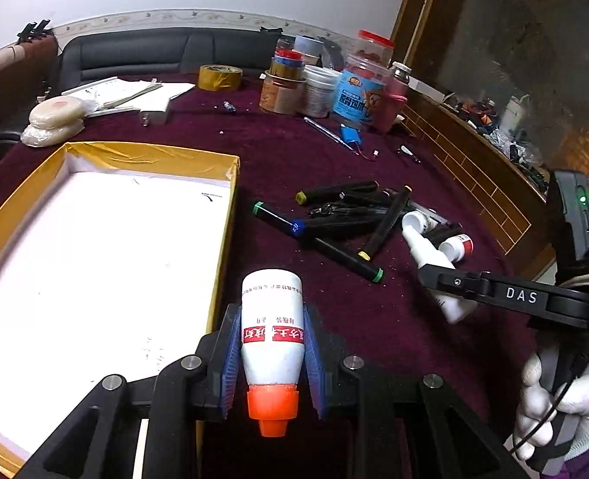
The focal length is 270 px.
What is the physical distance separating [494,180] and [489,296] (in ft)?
3.223

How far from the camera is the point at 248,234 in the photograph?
254 millimetres

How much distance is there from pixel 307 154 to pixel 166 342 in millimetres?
339

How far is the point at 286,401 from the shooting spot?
8.4 cm

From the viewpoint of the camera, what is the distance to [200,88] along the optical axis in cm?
53.4

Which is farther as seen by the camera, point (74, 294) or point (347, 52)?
point (347, 52)

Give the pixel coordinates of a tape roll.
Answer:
(220, 76)

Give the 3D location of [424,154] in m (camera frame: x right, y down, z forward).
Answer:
(0.308, -0.198, 0.555)

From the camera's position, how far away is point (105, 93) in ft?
1.333

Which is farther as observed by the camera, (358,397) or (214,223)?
(214,223)

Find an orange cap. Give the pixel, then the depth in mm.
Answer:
[272, 401], 82 mm

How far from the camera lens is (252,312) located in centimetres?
9.9

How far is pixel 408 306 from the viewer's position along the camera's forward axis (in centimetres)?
24.8

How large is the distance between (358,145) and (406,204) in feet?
0.638

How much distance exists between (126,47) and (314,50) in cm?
120.0

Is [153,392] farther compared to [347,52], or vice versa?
[347,52]

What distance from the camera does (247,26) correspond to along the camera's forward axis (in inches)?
49.33

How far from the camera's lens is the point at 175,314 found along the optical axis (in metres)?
0.175

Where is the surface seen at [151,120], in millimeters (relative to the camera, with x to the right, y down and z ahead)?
(-231, -197, 361)
